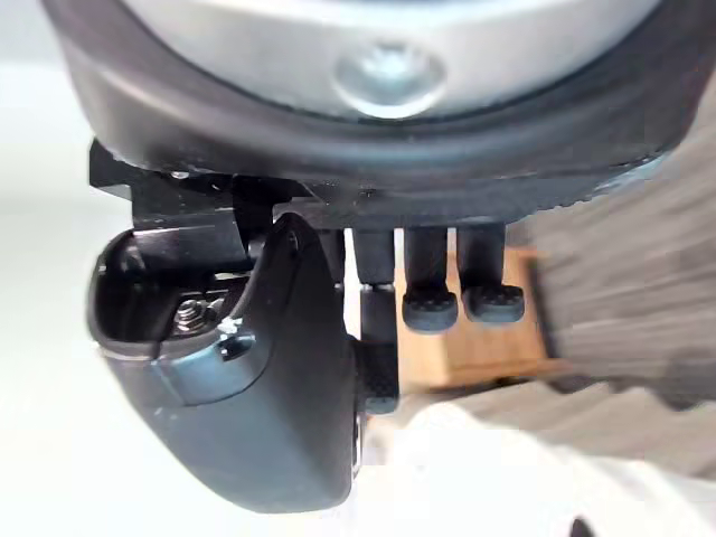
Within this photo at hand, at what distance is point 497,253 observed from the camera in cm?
13.3

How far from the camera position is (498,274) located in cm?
13.6

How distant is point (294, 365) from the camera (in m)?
0.061

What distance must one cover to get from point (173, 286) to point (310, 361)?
0.028 m

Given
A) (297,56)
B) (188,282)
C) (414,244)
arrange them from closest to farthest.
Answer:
(297,56)
(188,282)
(414,244)

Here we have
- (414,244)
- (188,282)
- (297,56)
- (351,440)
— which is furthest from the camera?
(414,244)

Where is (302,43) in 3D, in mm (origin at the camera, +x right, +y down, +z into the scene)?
(-7, -26, 39)

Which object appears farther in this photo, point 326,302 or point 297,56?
point 326,302

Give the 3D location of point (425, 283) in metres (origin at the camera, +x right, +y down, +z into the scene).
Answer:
(0.025, 0.004, 0.137)

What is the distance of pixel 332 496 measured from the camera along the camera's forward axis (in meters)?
0.076

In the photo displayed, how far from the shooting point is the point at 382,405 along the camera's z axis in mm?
128

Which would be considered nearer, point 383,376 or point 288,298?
point 288,298

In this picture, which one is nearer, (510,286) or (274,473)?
(274,473)

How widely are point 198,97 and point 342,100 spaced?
0.060ft

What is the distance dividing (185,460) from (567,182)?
8.4cm

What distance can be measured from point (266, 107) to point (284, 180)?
0.017 m

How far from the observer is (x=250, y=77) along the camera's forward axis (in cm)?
4.3

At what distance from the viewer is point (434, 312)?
13.4 cm

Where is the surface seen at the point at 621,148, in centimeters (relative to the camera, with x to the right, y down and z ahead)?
(4.0, -2.0, 5.3)

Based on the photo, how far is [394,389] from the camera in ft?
0.423

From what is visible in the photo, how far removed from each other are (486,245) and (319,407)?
92 mm

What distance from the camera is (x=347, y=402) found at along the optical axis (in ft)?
0.252

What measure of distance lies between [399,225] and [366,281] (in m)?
0.055
